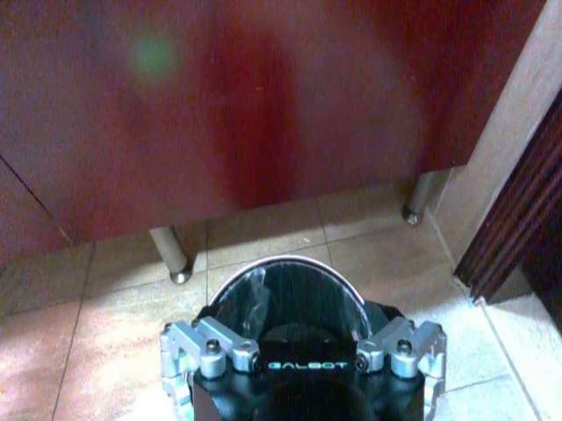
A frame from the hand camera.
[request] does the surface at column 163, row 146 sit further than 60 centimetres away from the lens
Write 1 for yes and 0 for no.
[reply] 0
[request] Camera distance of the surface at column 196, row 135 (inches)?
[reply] 16 inches
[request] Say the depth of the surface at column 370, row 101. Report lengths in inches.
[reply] 17 inches
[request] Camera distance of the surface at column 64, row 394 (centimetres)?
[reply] 57 centimetres
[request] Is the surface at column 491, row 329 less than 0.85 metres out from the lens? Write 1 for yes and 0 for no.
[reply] 1
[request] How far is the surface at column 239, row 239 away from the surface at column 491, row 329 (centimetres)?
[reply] 59 centimetres
